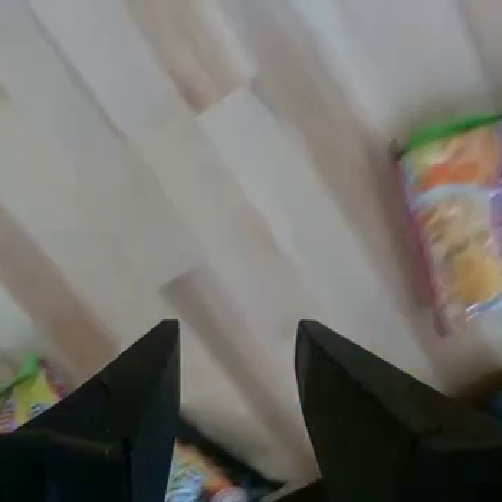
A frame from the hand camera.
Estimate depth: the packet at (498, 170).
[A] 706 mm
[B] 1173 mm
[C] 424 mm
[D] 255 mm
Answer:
[D]
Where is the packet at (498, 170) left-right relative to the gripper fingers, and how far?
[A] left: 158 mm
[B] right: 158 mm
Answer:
[B]
